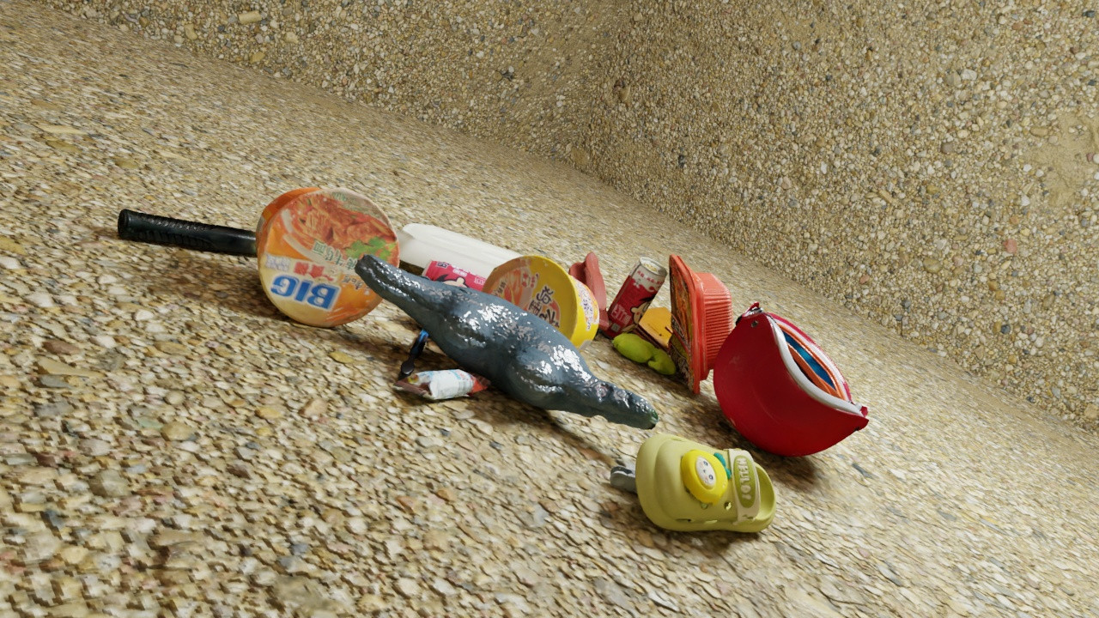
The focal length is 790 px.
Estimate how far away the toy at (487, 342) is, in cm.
86.4
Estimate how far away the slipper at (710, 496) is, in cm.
75.2
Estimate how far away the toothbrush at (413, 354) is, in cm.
88.4
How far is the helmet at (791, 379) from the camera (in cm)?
106.3
